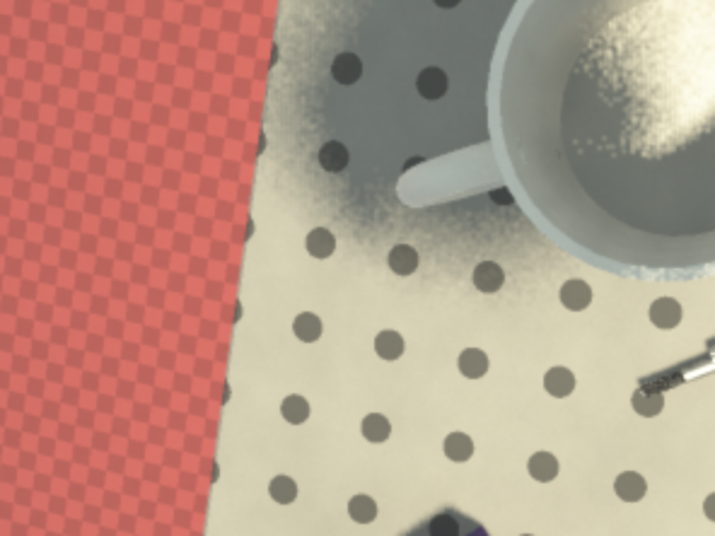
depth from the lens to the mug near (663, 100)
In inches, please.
13.1 inches
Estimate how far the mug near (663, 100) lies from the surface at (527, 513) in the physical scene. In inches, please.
5.7 inches
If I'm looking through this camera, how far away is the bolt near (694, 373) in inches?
13.1 inches
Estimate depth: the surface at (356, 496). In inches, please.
15.0 inches
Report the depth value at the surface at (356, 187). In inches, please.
14.6 inches
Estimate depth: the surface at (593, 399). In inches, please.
13.9 inches
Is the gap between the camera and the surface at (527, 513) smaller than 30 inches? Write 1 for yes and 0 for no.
1
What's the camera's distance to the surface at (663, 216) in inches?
13.2 inches
